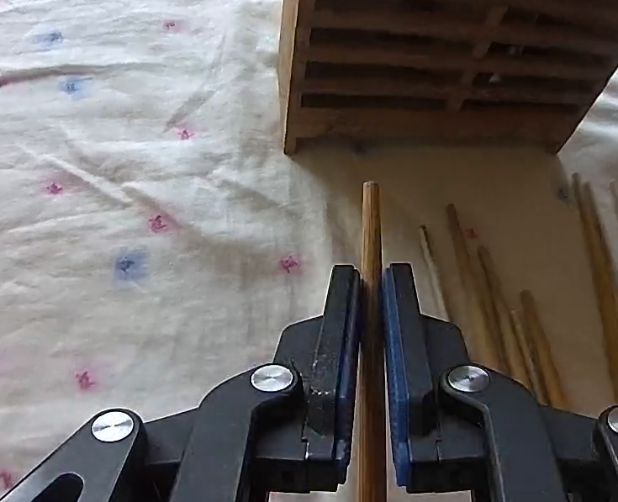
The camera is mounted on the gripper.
Need depth of the spot at pixel (49, 207) from the camera. Reply in plain English.
Answer: Looking through the camera, the spot at pixel (49, 207) is about 18.4cm away.
The white flowered cloth located at (11, 134) is how far from the camera? Reply in plain English.
Answer: The white flowered cloth located at (11, 134) lies at roughly 19.7cm from the camera.
Checking: how far is the spot at pixel (485, 88) from my camera right now? Reply in plain English.
Answer: From the viewpoint of this photo, the spot at pixel (485, 88) is 19.2cm away.
please estimate depth for the wooden slotted utensil holder located at (458, 50)
Reply in plain English.
Answer: The camera's distance to the wooden slotted utensil holder located at (458, 50) comes out to 17.2cm.
Of the spot at pixel (234, 417) and the long wooden chopstick located at (371, 217), which sits deeper in the scene? Reply in plain English.
Answer: Of the spot at pixel (234, 417) and the long wooden chopstick located at (371, 217), the one sitting further away is the long wooden chopstick located at (371, 217).
Has the spot at pixel (166, 316) got more than 9cm of space between it and the camera?
Answer: Yes.
How far does the spot at pixel (85, 7) sit from the white flowered cloth located at (11, 134)? Reply in plain English.
Answer: In the real scene, the white flowered cloth located at (11, 134) and the spot at pixel (85, 7) are separated by 9.3cm, point to point.
